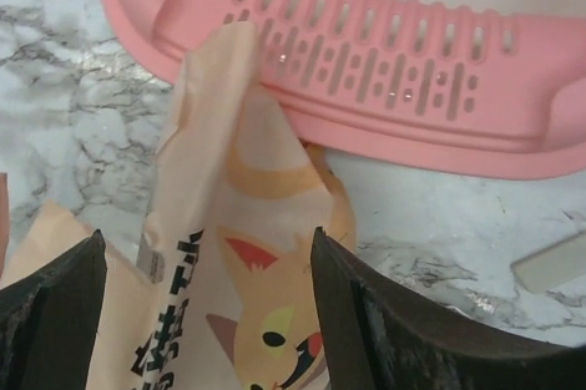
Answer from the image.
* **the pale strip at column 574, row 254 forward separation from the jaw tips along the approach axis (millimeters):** 71
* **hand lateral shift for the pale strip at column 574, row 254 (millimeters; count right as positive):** +215
